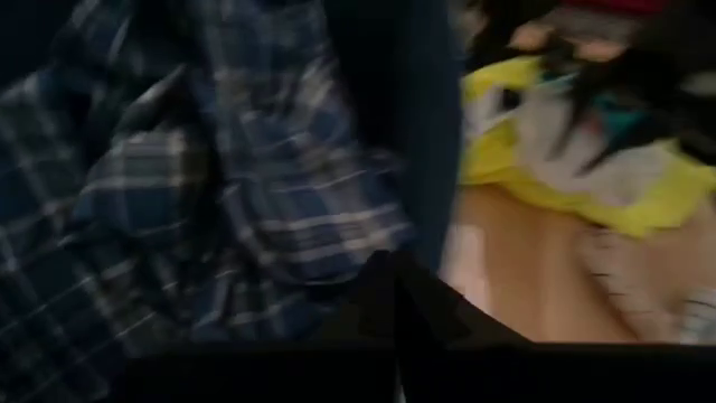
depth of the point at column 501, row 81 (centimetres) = 52.9
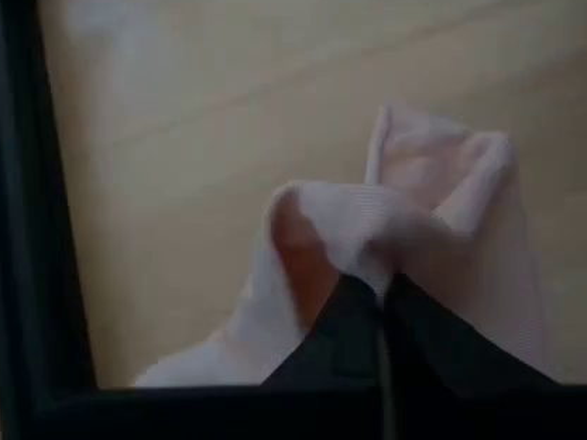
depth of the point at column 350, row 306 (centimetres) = 8.4
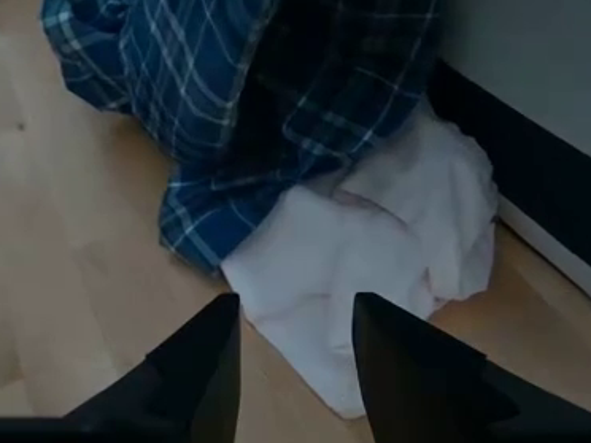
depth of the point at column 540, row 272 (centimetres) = 29.8
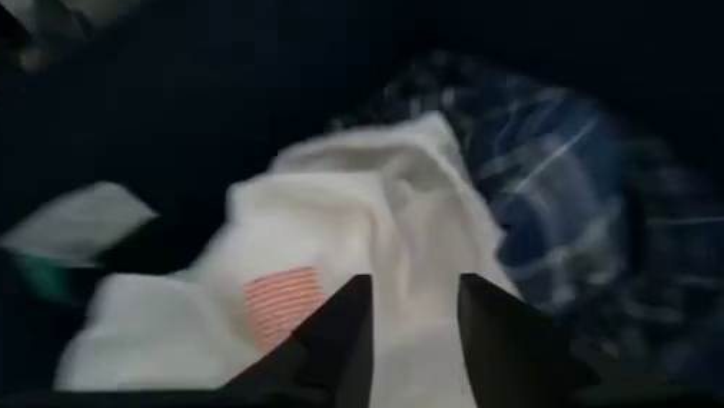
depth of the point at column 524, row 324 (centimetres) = 7.6
